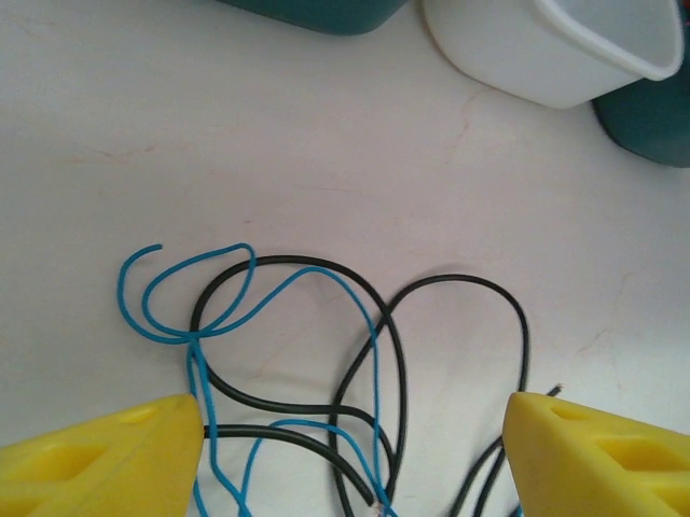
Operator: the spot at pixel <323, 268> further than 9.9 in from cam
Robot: no
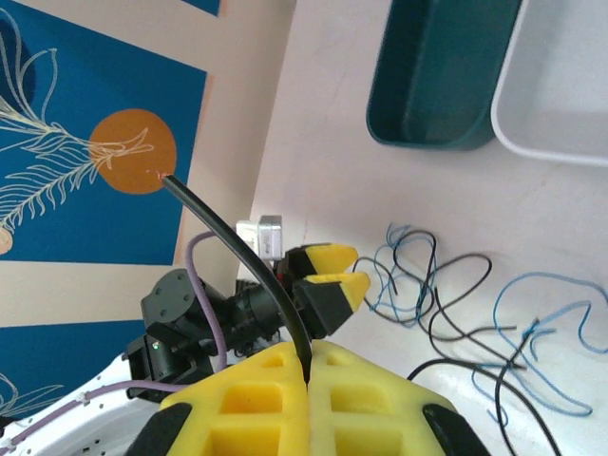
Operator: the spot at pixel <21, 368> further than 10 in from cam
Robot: yes
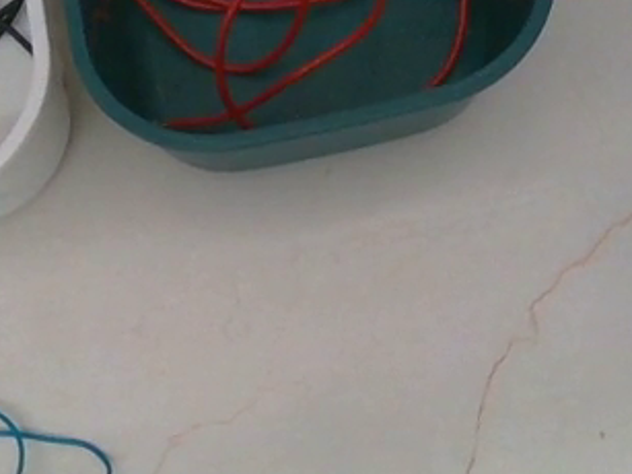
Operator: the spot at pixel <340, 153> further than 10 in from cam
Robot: yes
